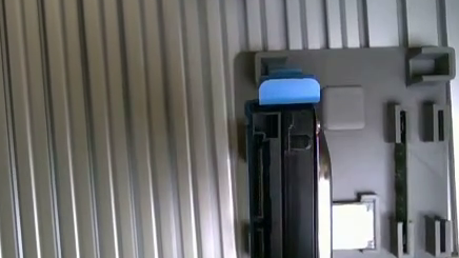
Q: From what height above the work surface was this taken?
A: 16.2 inches.
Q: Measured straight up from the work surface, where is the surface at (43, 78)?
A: 0.0 inches.
